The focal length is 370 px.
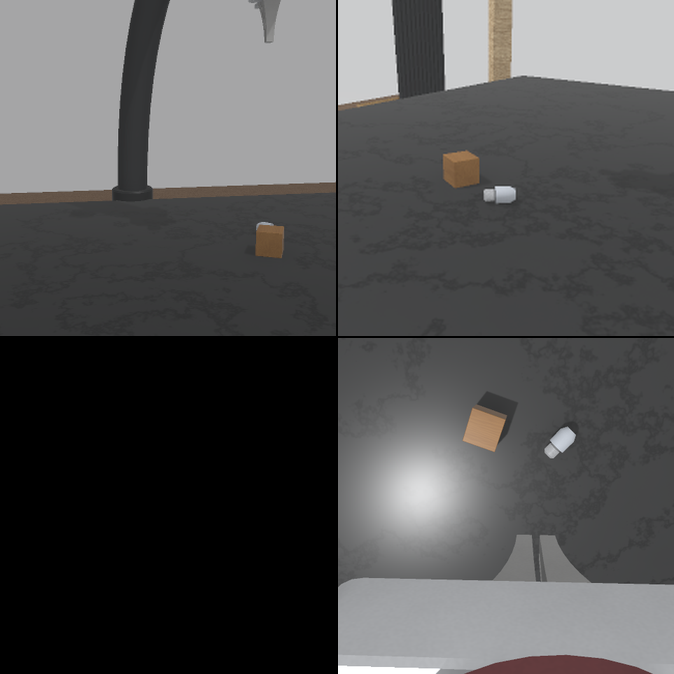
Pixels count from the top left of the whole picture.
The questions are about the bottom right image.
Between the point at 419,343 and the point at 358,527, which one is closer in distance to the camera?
the point at 419,343

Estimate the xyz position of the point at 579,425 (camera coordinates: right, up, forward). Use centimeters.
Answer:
(8.5, 9.3, 42.3)

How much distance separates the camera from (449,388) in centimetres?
41.5

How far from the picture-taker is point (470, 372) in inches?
16.07

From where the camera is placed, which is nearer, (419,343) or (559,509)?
(419,343)

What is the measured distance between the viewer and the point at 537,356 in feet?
1.311

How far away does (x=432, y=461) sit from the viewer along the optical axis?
44.6cm

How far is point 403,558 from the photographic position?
49.5 cm

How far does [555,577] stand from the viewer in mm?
104

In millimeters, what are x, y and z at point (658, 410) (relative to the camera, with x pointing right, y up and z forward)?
(171, 107, 414)

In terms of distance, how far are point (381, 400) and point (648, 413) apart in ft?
0.992

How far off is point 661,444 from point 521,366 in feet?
0.601

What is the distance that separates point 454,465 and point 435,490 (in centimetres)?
4.0

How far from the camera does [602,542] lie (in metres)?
0.474

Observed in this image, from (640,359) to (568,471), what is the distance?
0.467ft

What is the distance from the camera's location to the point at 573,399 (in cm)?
41.4
